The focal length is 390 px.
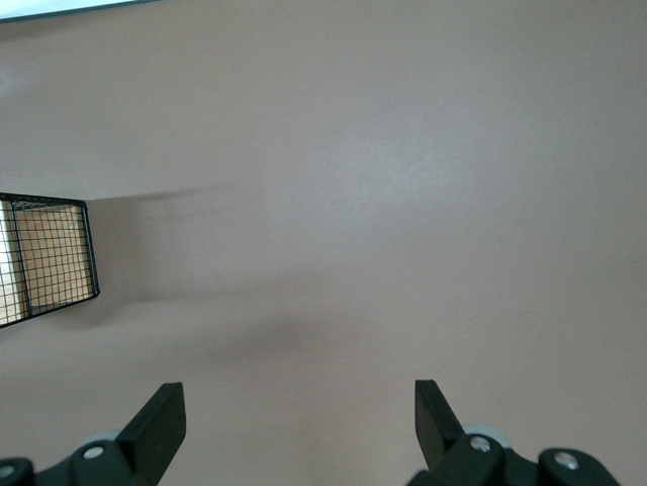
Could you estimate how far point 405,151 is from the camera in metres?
0.610

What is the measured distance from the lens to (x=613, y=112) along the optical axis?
595 millimetres

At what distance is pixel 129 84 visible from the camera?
615 mm

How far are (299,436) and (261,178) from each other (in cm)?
42.8

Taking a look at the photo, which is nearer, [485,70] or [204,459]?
[485,70]

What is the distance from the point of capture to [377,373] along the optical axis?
0.635m

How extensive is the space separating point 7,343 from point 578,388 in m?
0.946

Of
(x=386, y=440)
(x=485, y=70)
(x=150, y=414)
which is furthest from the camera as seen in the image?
(x=386, y=440)

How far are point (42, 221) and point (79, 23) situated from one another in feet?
1.067

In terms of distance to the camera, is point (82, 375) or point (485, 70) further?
point (82, 375)

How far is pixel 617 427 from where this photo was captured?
0.631 meters

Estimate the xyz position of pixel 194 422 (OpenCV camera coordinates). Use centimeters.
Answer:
(-22.0, 29.8, 65.0)

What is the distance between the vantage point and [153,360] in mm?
644

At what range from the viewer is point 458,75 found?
1.964ft

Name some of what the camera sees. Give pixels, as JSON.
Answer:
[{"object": "wire-ended board", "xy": [42, 253]}]

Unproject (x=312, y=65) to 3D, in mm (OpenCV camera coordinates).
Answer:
(-21, -278, 604)

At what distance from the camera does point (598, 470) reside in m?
0.092

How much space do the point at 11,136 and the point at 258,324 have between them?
0.501 m
